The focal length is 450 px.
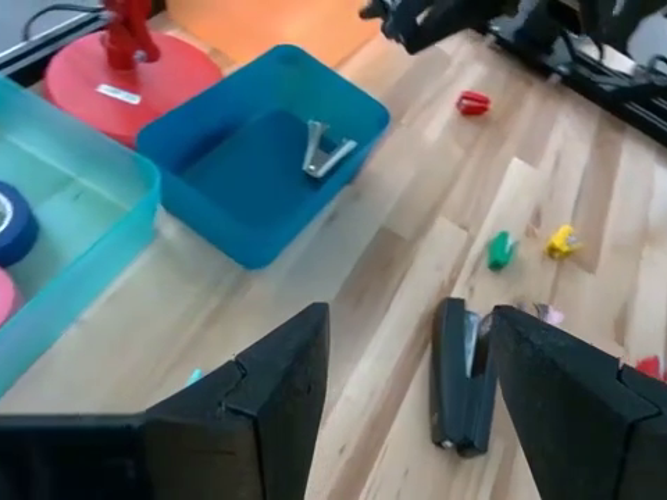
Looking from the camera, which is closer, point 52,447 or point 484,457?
point 52,447

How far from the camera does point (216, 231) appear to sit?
0.35 meters

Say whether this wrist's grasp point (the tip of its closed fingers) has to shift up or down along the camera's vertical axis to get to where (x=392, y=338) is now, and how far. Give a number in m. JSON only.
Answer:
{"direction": "down", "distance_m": 0.053}

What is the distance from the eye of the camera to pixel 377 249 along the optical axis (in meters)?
0.41

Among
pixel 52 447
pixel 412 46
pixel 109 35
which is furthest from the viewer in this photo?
pixel 109 35

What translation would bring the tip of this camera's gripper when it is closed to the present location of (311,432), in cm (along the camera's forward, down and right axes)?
(-1.9, 1.6, -2.4)

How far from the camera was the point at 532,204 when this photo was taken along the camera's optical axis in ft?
1.60

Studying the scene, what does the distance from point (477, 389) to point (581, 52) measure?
1.875ft

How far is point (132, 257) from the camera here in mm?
350

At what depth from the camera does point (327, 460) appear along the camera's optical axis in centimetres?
31.1

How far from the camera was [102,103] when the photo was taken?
0.39 meters

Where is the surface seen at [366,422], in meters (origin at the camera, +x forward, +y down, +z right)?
(0.330, 0.128, 0.025)

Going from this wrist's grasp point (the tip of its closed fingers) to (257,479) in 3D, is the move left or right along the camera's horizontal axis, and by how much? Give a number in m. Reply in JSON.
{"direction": "left", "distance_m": 0.029}

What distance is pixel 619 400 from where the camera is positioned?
0.06 meters

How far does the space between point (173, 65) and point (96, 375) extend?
11.00 inches

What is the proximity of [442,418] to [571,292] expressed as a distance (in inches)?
8.53

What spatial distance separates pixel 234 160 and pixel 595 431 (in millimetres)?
395

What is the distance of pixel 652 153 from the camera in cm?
59.9

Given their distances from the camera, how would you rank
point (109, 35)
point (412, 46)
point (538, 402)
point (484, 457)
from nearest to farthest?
point (538, 402)
point (412, 46)
point (484, 457)
point (109, 35)

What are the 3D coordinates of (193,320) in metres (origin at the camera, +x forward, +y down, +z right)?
(0.341, 0.052, -0.102)

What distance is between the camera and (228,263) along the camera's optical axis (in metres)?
0.37

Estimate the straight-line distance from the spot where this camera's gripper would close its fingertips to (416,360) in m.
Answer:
0.27

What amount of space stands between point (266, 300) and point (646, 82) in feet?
1.95

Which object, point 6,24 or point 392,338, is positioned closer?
point 392,338

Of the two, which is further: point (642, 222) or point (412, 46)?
point (642, 222)

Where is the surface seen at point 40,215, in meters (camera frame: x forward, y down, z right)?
(0.354, -0.025, -0.218)

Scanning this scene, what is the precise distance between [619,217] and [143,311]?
0.52 meters
